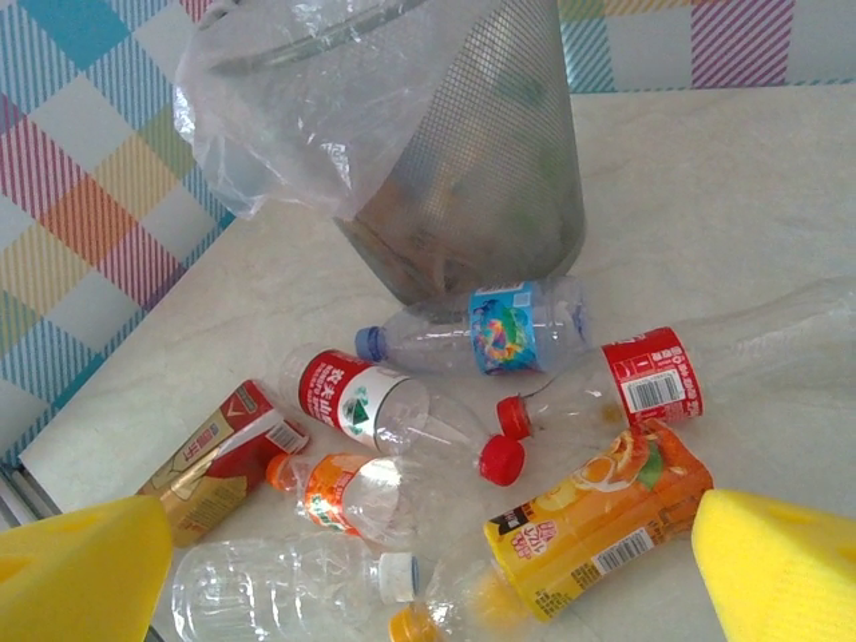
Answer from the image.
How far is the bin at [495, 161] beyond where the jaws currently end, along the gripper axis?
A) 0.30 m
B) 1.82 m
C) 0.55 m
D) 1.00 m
A) 0.30 m
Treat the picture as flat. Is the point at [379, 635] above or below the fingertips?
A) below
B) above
A) below
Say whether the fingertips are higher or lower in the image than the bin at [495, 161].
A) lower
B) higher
A) lower
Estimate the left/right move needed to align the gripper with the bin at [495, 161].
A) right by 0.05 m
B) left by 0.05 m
A) right by 0.05 m
